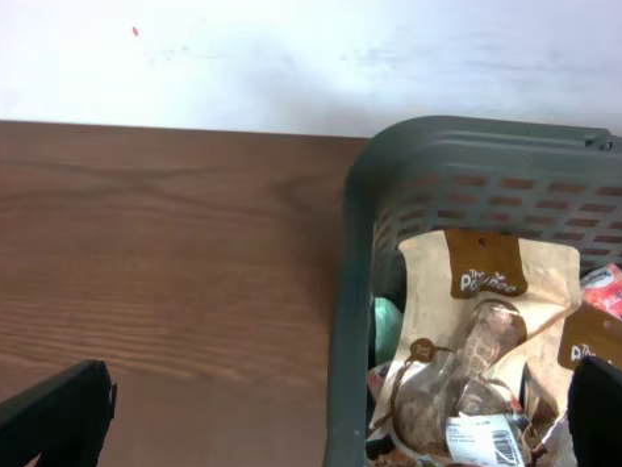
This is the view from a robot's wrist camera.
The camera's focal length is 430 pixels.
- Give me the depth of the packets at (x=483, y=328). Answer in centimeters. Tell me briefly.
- 33.4 centimeters or so.
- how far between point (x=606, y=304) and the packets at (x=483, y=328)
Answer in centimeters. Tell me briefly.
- roughly 12.8 centimeters
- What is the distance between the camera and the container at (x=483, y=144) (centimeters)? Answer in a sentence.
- That's 28.2 centimeters.
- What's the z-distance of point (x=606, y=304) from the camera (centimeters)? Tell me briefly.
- Close to 36.7 centimeters.
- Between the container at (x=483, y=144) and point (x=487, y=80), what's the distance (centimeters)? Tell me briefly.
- About 29.5 centimeters.
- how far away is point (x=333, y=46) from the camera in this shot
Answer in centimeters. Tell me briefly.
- About 49.8 centimeters.
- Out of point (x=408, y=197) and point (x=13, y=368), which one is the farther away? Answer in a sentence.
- That would be point (x=13, y=368).
